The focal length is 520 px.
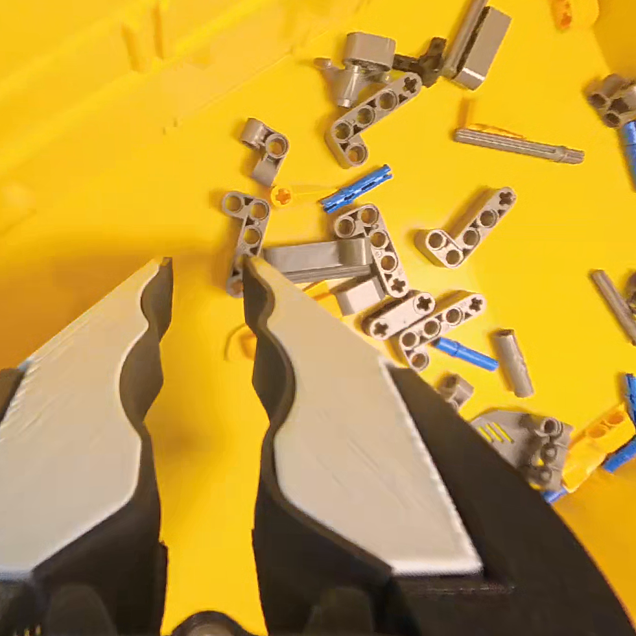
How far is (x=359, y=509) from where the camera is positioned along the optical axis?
73 mm

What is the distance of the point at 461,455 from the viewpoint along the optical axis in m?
0.084

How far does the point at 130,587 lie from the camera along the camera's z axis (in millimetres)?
156

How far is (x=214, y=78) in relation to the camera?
0.447ft

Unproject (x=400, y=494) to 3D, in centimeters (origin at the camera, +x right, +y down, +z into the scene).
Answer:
(1.0, 2.4, 7.6)

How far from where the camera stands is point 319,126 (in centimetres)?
16.7

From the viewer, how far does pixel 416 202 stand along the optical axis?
18.0 centimetres

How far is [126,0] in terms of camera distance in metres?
0.079

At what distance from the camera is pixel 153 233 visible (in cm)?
15.8

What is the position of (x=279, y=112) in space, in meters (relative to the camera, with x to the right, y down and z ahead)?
(-0.014, -0.064, 0.163)

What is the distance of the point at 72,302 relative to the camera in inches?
6.10
